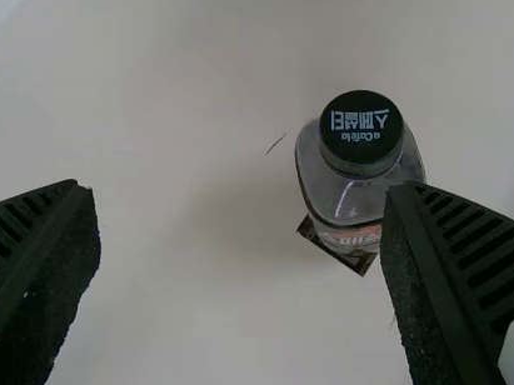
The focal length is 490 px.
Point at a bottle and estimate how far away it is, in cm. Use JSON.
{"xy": [354, 151], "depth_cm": 21.5}
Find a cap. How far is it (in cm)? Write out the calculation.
Location: (360, 123)
Endpoints: (361, 90), (361, 176)
Size in pixels = 176 − 90 = 86 px
Actual size ≈ 4.0 cm
Depth = focal length × actual size ÷ size in pixels = 490 × 4.0 ÷ 86 = 22.8 cm
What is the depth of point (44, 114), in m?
0.449
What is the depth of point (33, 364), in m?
0.086
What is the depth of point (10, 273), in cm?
8.6
